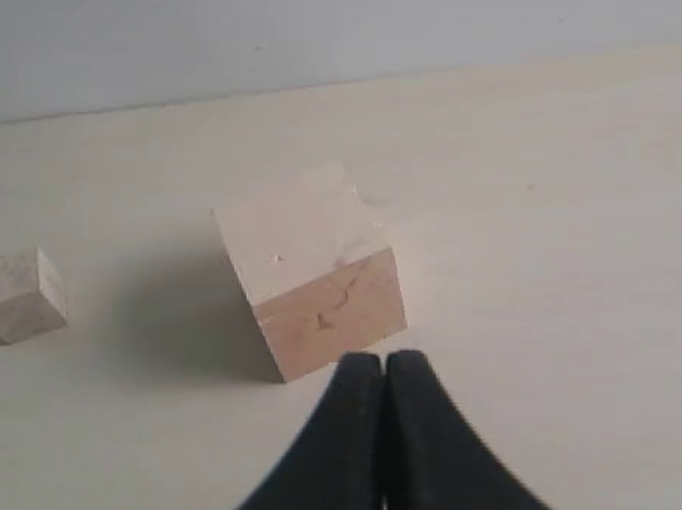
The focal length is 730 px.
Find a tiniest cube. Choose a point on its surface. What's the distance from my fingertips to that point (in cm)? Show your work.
Where the fingertips would meet: pixel (383, 408), depth ~ 12.0 cm
Tiniest cube: pixel (23, 296), depth ~ 45.8 cm
Forward = object depth - fingertip depth = 45.8 - 12.0 = 33.8 cm
Right of the fingertips ~ -21.8 cm
Down from the fingertips ~ 2.4 cm
Straight-line distance = sqrt(forward**2 + right**2 + down**2) = sqrt(33.8**2 + (-21.8)**2 + 2.4**2) = 40.3 cm
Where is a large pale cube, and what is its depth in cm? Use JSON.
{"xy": [309, 267], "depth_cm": 38.5}
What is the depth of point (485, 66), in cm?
61.1
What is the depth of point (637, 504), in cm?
35.9
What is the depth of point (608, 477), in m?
0.370
